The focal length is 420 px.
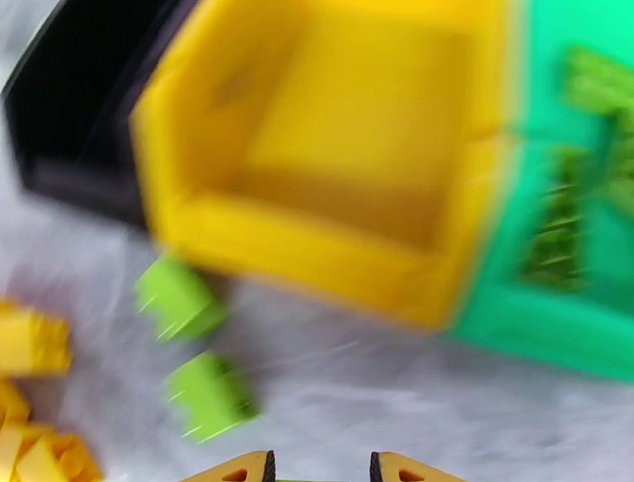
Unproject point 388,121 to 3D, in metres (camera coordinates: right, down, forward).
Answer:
(0.035, -0.059, 0.201)

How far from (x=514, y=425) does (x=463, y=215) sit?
10.5cm

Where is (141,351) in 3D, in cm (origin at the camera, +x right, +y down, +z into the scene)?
(-8.9, 5.5, 19.4)

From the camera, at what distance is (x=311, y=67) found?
21.7cm

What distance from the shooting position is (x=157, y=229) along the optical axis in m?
0.166

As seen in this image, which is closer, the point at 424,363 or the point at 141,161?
the point at 141,161

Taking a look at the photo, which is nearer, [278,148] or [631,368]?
[631,368]

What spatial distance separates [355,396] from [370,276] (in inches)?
2.38

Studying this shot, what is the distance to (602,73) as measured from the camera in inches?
6.56

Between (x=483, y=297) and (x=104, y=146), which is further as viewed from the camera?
(x=104, y=146)

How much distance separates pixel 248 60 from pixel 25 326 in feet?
0.576

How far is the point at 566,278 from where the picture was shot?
14.5cm

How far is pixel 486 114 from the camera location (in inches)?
4.44

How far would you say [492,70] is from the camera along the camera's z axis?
117mm

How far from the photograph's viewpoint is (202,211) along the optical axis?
15.5cm

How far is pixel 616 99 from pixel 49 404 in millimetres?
358

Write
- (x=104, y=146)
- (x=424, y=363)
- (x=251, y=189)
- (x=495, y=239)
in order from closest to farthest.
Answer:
(x=495, y=239) → (x=424, y=363) → (x=251, y=189) → (x=104, y=146)

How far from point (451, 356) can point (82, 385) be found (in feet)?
0.631

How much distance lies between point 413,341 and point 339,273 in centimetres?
5.3

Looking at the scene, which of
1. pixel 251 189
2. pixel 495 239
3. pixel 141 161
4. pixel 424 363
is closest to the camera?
pixel 495 239

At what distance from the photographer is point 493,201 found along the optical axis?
11.0 centimetres

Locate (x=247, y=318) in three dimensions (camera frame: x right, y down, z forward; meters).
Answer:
(-0.032, 0.035, 0.190)

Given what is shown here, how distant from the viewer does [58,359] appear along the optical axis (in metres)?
0.189
